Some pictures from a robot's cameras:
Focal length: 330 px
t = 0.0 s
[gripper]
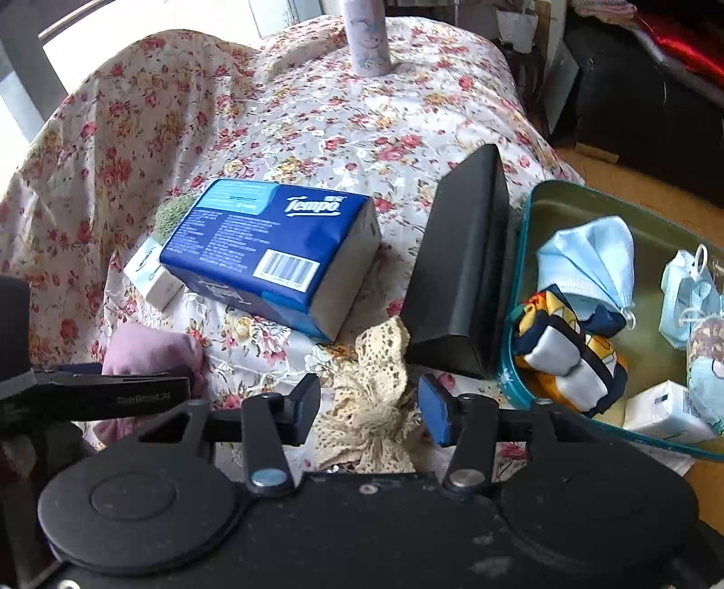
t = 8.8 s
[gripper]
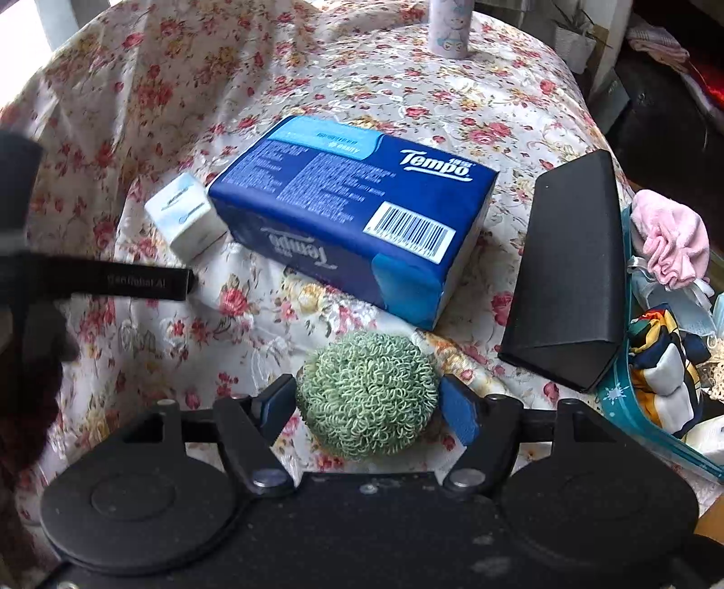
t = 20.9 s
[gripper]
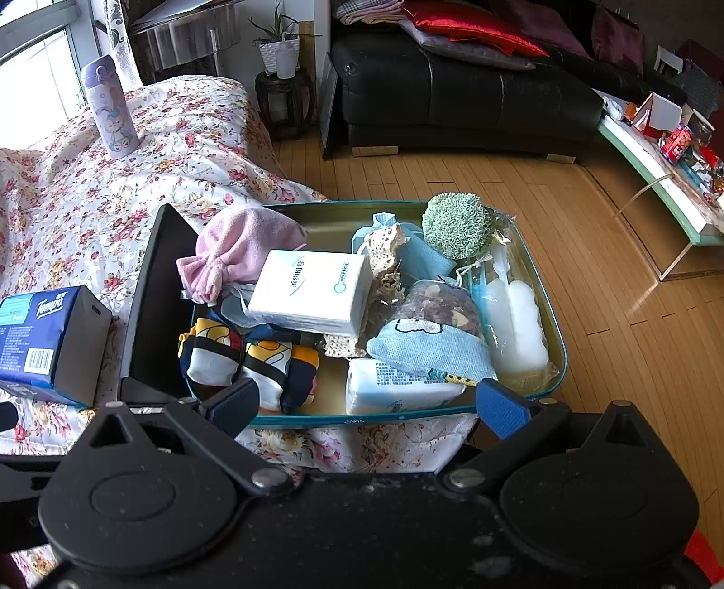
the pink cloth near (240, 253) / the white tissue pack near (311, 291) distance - 7 centimeters
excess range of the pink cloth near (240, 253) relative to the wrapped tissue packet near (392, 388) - 3 centimeters
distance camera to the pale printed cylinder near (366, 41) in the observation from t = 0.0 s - 38 centimeters
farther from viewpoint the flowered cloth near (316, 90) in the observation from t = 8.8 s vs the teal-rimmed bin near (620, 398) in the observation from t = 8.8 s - The flowered cloth
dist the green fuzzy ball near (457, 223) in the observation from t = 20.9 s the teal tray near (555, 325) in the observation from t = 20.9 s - 12 centimeters
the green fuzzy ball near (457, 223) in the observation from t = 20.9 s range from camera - 27 centimeters
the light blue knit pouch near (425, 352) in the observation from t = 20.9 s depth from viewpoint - 19 centimeters
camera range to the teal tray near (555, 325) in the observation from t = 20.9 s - 25 centimeters
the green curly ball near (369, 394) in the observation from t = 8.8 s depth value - 12 centimeters
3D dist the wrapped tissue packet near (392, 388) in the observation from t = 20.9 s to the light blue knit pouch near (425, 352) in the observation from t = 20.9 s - 3 centimeters
